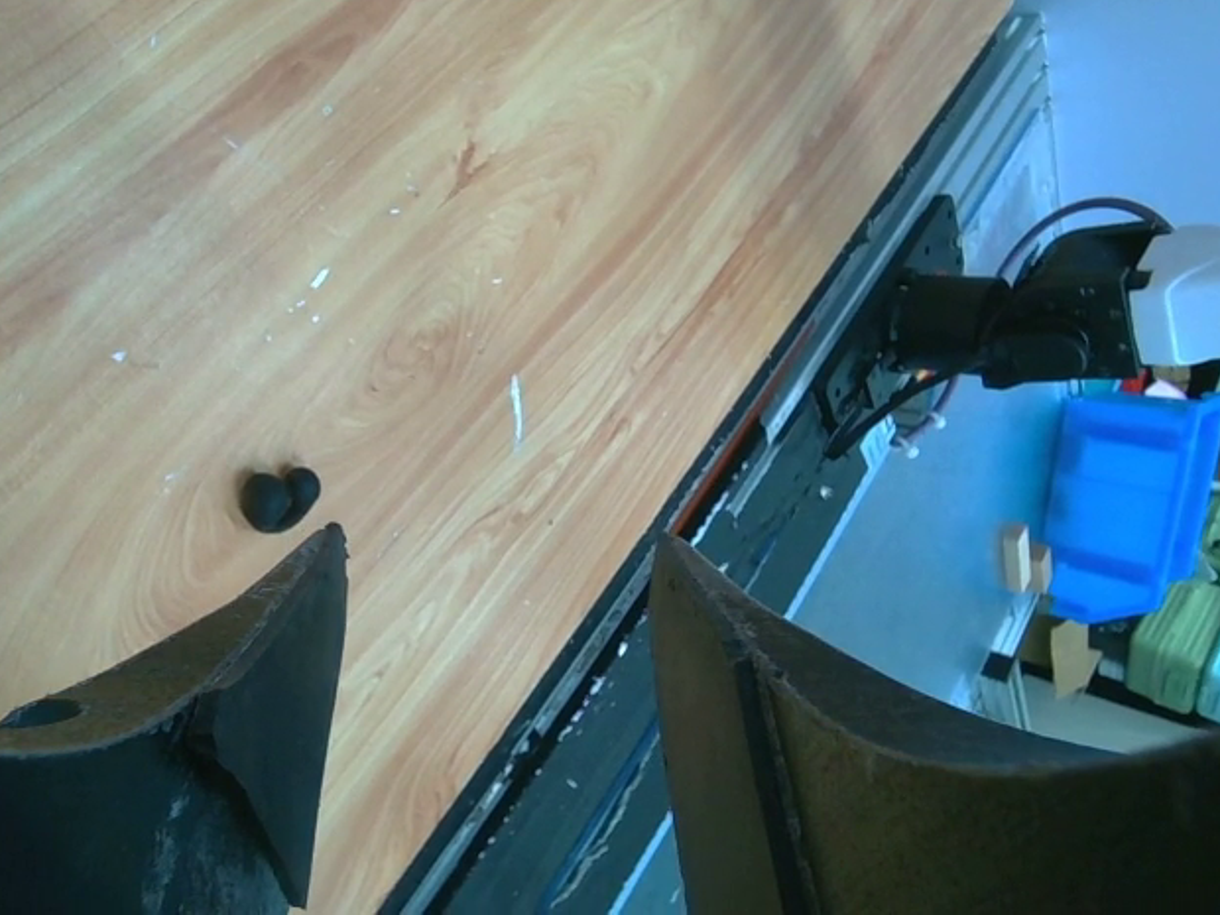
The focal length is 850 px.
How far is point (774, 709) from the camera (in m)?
0.082
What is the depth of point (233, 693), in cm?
8.3
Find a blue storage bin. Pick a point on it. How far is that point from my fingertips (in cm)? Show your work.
Where the fingertips would meet: pixel (501, 551), depth ≈ 14.9 cm
Blue storage bin: pixel (1126, 502), depth ≈ 83.4 cm
Ahead = object depth − fingertip depth = 83.4 − 14.9 = 68.5 cm
Right of the fingertips ≈ 61.2 cm
Down from the fingertips ≈ 3.4 cm
Straight-line distance = √(ahead² + right² + down²) = √(68.5² + 61.2² + 3.4²) = 91.9 cm
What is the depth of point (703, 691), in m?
0.107
